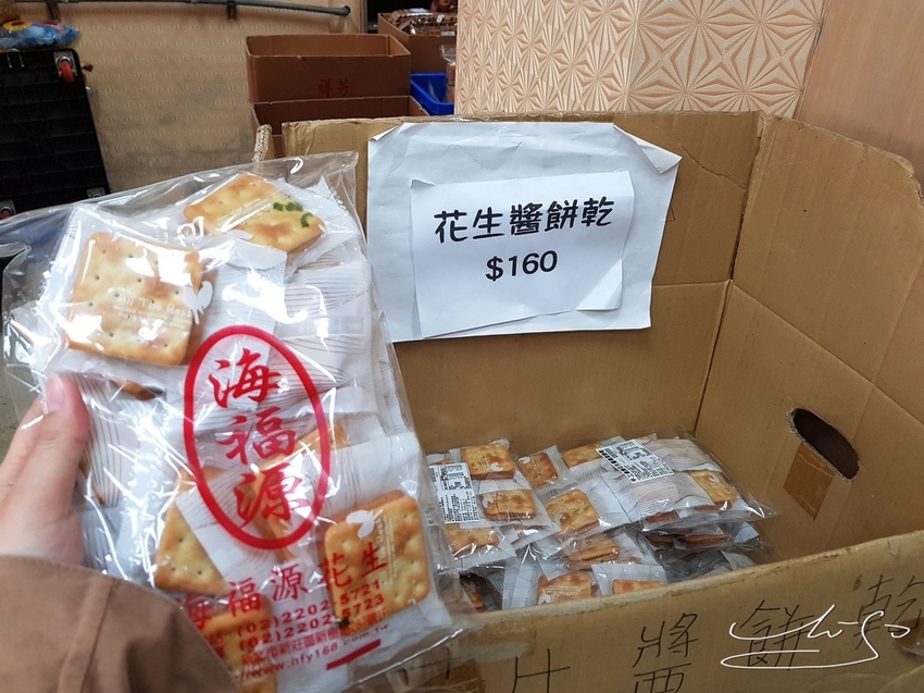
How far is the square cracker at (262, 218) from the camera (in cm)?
37.0
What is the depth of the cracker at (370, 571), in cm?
36.2
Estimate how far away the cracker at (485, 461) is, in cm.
76.9
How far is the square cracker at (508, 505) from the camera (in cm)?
72.6
